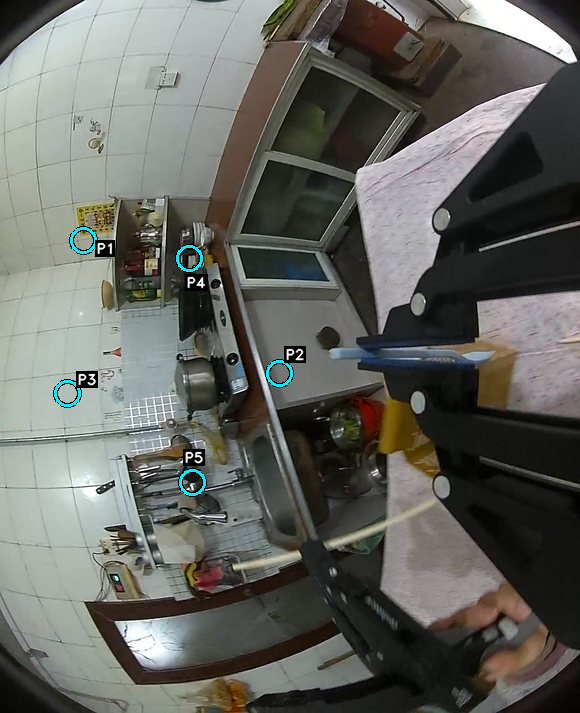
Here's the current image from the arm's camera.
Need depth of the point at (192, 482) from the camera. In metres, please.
Looking through the camera, the point at (192, 482) is about 1.16 m away.
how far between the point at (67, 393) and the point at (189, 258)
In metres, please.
In the real scene, the point at (67, 393) and the point at (189, 258) are separated by 1.20 m, point to point.
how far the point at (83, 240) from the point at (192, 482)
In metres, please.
The Euclidean distance from the point at (83, 240) to the point at (192, 482) measures 1.81 m.
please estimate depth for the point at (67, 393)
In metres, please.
The photo places the point at (67, 393) at a depth of 1.17 m.
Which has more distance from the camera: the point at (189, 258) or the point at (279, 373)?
Comparing the point at (189, 258) and the point at (279, 373), the more distant object is the point at (189, 258).
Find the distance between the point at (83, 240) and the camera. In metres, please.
Along the camera's viewing axis, the point at (83, 240) is 1.43 m out.
